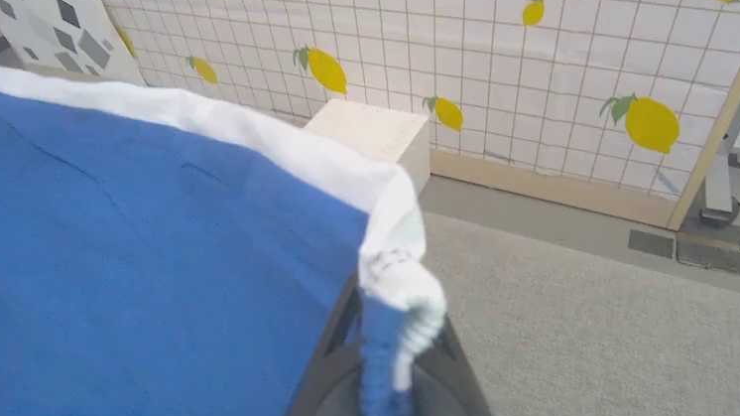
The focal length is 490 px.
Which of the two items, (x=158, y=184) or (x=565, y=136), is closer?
(x=158, y=184)

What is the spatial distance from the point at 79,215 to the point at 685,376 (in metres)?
0.35

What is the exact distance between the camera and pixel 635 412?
11.34 inches

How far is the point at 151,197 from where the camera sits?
0.16 metres

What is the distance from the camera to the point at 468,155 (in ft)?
3.15

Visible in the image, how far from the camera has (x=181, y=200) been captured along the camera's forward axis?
0.15m

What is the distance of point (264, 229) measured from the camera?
13.8 centimetres

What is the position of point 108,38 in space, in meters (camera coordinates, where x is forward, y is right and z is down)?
(1.229, -0.645, -0.418)

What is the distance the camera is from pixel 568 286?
0.37m

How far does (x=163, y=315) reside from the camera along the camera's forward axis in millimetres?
171

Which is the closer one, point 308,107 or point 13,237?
point 13,237

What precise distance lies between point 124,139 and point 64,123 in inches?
1.01

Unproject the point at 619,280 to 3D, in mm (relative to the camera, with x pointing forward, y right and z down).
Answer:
(373, 193, 56)

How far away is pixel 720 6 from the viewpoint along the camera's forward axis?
24.42 inches

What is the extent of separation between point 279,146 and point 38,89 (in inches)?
3.90

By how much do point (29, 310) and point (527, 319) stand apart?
11.66 inches

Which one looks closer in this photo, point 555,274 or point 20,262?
point 20,262

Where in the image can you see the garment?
[114, 300]
